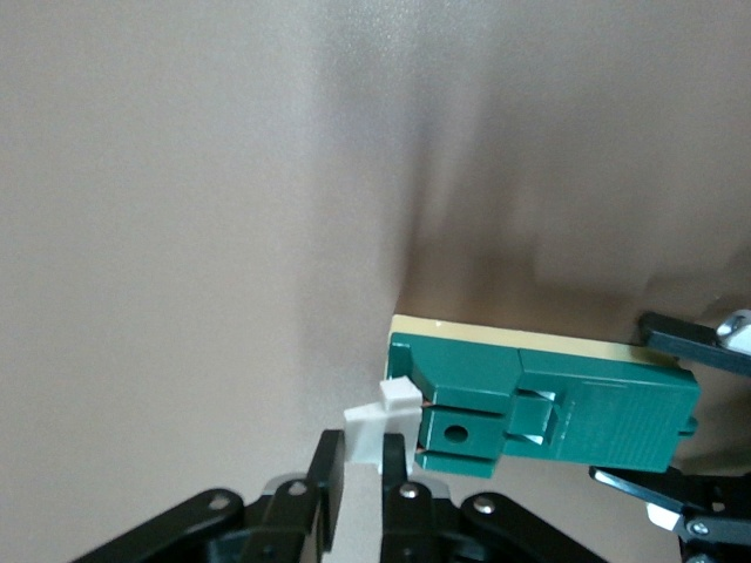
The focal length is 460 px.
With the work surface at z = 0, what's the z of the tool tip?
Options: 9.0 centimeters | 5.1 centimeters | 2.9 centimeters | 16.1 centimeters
5.1 centimeters
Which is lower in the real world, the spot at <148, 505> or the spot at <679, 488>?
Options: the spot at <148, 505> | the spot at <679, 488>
the spot at <148, 505>
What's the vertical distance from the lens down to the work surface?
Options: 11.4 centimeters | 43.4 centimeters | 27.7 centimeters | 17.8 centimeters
17.8 centimeters
